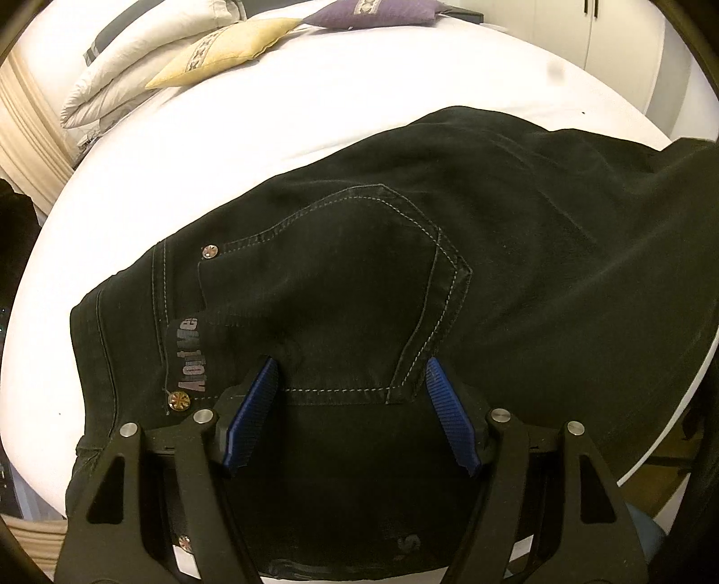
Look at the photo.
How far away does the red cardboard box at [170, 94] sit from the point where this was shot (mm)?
no red cardboard box visible

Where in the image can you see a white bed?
[359, 99]

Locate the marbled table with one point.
not visible

